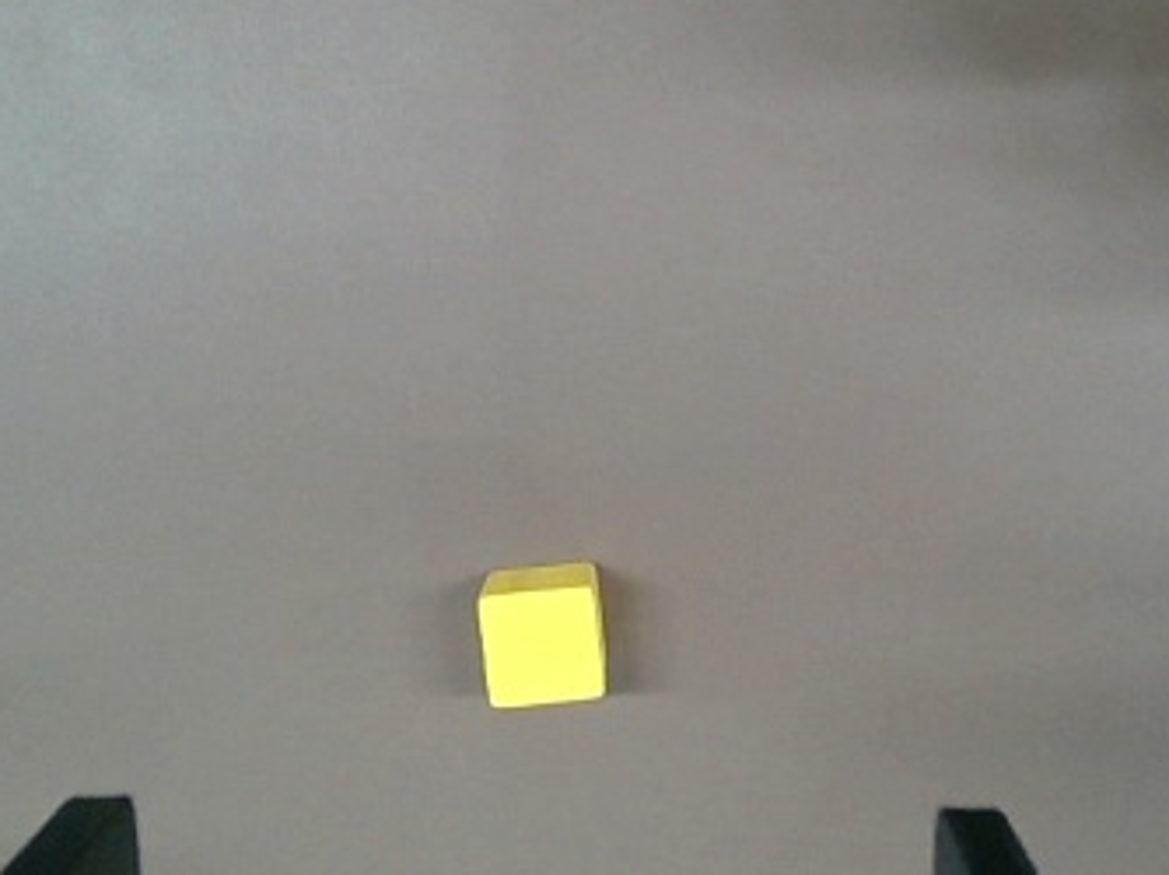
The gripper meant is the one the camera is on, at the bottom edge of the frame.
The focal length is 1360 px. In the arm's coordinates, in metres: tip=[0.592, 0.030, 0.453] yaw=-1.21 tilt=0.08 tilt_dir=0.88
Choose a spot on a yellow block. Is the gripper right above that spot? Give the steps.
Yellow block: pixel (540, 635)
Where the gripper would land: (647, 434)
Gap right in the picture: about -0.044 m
Gap up in the picture: about -0.081 m
Picture right, in the arm's axes = (cos(yaw), sin(yaw)) = (cos(-1.21), sin(-1.21)) = (0.353, -0.936)
Picture up, in the arm's axes = (-sin(yaw), cos(yaw)) = (0.936, 0.353)
Move = gap right * picture right + gap up * picture up = -0.044 * (0.353, -0.936) + (-0.081) * (0.936, 0.353) = (-0.091, 0.013) m
Target = tip + move = (0.592, 0.030) + (-0.091, 0.013) = (0.501, 0.043) m
Length of the move = sqrt((-0.091)^2 + 0.013^2) = 0.092 m
Lined up (within 0.02 m)? 0.092 >= 0.02, so no
